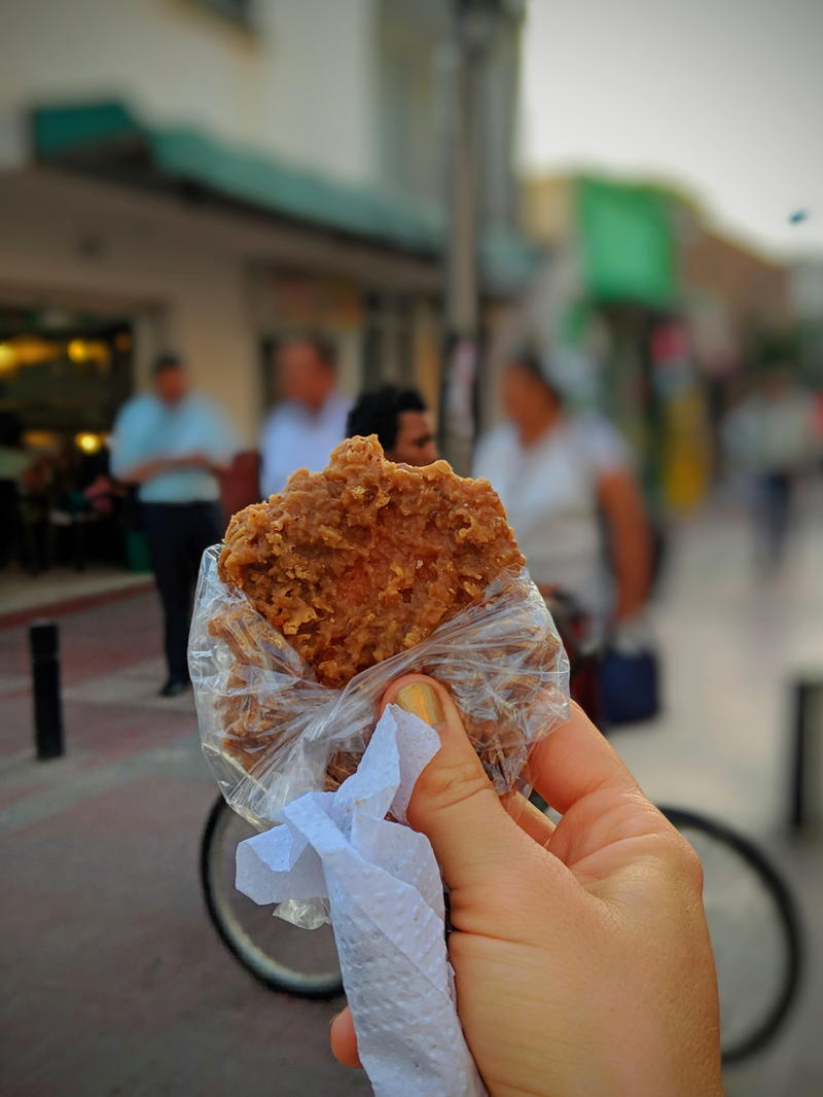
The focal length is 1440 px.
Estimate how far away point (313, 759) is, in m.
2.050
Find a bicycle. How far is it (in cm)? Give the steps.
Location: (726, 904)
Opposite edges: (204, 891), (796, 917)
Span in the image = √((796 − 204)² + (917 − 891)²) = 593 px
Physical span ≈ 160.0 cm
Distance = focal length × physical span ÷ span in the image = 1440 × 160.0 ÷ 593 = 388.5 cm
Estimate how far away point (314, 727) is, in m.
2.018
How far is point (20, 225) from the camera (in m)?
2.364
